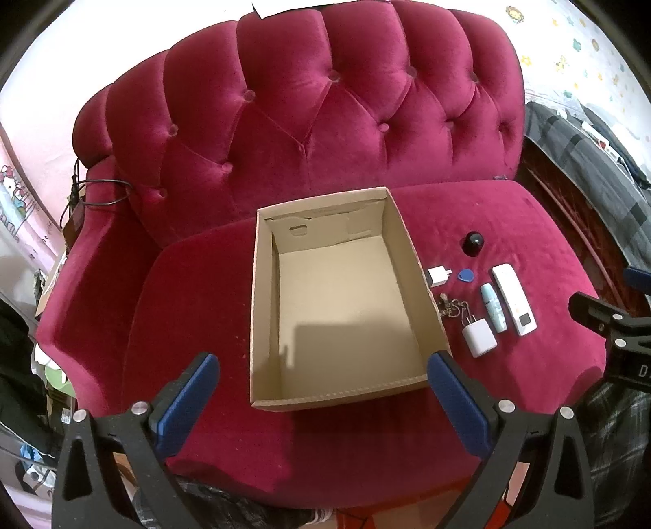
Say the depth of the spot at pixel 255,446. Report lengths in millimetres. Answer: approx. 297 mm
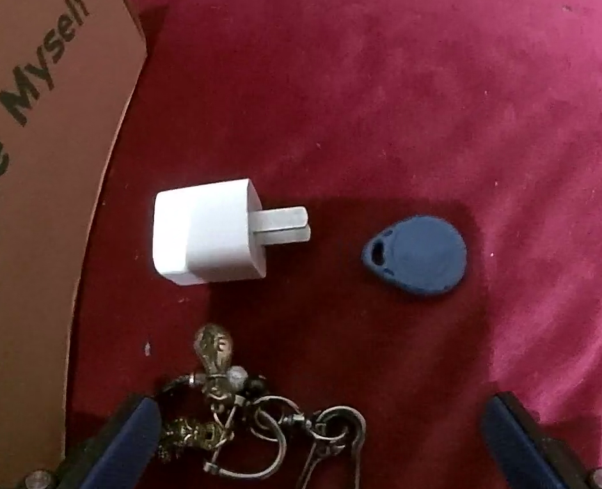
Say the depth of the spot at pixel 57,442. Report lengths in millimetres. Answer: approx. 106 mm
